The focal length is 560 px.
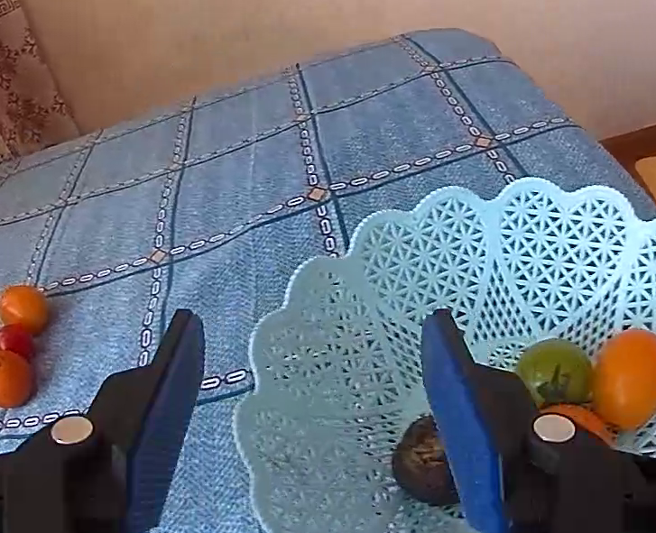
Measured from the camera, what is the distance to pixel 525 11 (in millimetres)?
1131

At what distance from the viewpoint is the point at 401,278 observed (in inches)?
10.72

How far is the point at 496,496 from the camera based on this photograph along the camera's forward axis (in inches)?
2.78

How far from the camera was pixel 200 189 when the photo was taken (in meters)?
0.45

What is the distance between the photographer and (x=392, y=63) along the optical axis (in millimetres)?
518

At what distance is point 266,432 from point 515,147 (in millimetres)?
273

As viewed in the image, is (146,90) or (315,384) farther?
(146,90)

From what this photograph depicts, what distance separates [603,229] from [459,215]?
2.90 inches

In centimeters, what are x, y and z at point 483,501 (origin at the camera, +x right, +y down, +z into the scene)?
(2.3, 3.5, 7.4)

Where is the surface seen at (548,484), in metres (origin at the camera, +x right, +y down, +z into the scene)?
(0.031, 0.032, 0.070)

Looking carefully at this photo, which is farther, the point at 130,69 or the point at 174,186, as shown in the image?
the point at 130,69

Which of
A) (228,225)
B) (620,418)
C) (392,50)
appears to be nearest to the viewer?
(620,418)

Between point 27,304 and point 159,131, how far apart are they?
0.905 ft

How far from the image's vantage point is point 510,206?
0.27m

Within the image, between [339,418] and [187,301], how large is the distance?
15.8cm

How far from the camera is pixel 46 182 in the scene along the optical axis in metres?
0.55

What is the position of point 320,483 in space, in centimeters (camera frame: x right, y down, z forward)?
(-0.2, 8.4, 20.2)

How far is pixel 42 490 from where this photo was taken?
66mm

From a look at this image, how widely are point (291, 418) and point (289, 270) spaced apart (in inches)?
5.87

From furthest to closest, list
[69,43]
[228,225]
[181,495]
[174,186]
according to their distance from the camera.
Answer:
[69,43] > [174,186] > [228,225] > [181,495]

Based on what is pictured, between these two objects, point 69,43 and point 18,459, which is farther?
point 69,43

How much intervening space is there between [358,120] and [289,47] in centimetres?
81.5

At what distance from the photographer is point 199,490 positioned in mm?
256
